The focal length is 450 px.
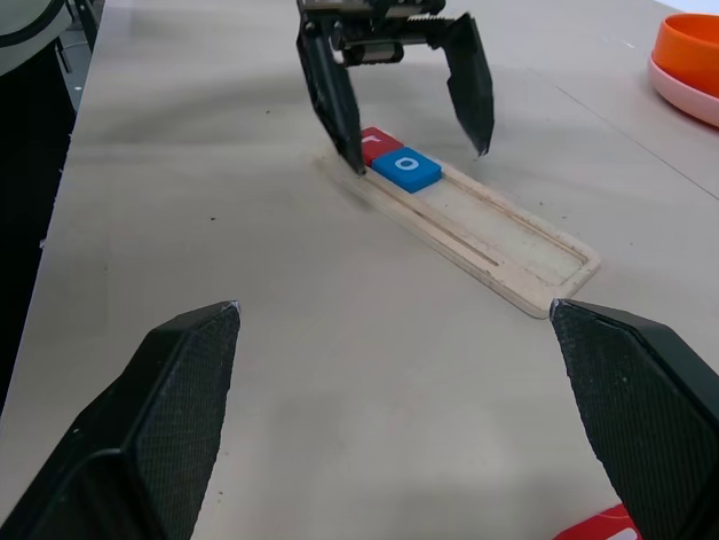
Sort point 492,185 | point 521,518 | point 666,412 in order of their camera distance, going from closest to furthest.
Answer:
point 666,412 < point 521,518 < point 492,185

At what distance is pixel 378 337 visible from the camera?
17.6 centimetres

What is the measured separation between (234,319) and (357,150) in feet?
0.499

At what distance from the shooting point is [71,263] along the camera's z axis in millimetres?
205

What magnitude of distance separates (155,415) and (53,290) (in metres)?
0.169

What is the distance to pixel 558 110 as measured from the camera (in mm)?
338

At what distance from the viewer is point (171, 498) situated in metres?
0.065

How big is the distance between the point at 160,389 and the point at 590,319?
0.250ft

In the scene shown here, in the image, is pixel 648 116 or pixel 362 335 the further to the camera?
pixel 648 116

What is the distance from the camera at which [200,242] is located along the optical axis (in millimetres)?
217

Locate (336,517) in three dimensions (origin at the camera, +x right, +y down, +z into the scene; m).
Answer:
(-0.007, 0.071, 0.129)

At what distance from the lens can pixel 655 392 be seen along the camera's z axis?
0.224ft

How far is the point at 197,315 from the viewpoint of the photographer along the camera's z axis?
0.279 ft

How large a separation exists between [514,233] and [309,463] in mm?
149

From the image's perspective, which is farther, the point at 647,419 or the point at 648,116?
the point at 648,116

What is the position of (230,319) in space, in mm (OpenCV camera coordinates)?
(-27, 10, 94)

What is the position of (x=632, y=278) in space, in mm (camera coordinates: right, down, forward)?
(129, 4, 213)

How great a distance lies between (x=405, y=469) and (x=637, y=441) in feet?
0.268

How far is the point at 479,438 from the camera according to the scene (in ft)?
0.488

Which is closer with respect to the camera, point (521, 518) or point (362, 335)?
point (521, 518)

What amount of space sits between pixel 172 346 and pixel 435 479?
0.331 feet

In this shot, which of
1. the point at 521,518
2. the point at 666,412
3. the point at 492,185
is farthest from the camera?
the point at 492,185

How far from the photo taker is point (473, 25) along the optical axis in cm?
24.1
